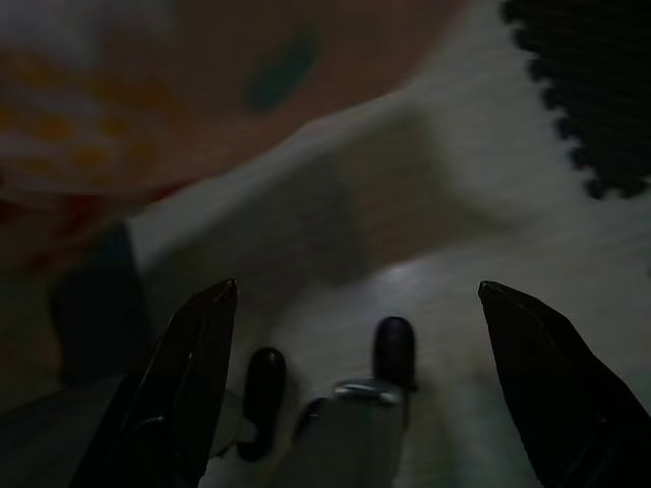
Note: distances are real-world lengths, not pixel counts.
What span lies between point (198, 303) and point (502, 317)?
0.244 ft

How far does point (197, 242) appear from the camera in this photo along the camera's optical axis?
857 mm

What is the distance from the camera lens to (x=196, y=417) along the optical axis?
8.0 cm

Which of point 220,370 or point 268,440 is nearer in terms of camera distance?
point 220,370

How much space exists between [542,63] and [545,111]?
0.082 m

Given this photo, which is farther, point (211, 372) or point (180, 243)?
point (180, 243)

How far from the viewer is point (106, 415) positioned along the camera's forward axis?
0.070m

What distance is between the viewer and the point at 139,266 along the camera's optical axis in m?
0.866

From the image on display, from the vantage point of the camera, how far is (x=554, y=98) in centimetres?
69.7

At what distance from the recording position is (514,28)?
0.726 metres

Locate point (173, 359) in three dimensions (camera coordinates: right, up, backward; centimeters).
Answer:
(-2.9, -2.3, -7.8)

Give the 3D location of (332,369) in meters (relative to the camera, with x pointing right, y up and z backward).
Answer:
(0.011, -0.224, -0.706)

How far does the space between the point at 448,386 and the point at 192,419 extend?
0.644m

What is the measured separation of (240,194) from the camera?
858 mm

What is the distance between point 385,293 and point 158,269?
1.569ft

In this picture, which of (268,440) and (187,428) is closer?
(187,428)

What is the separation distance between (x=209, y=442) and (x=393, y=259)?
25.37 inches

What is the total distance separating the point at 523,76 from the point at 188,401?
79.9 cm

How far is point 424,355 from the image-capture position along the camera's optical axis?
66.7 centimetres

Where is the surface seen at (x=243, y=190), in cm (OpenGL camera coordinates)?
(-17.1, 10.1, -85.8)

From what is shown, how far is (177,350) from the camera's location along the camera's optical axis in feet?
0.263
